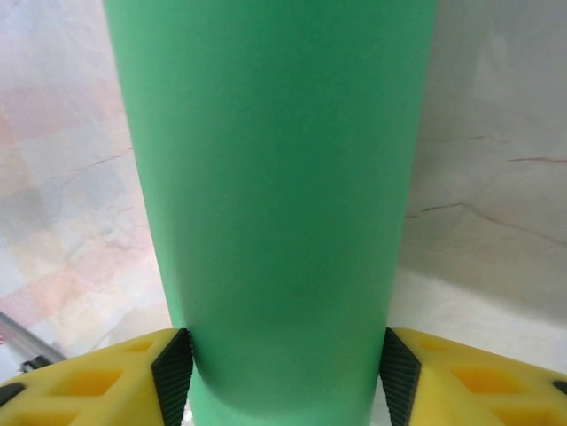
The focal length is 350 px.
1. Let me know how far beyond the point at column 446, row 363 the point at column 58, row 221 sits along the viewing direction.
around 184 millimetres
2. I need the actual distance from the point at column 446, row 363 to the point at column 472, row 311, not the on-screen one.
around 40 millimetres
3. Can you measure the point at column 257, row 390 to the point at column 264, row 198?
around 49 millimetres
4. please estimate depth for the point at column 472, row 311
around 101 millimetres
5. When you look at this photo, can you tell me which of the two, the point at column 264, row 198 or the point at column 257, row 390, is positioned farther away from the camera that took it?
the point at column 257, row 390
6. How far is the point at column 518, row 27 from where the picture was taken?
around 70 millimetres
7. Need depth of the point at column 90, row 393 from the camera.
around 69 millimetres
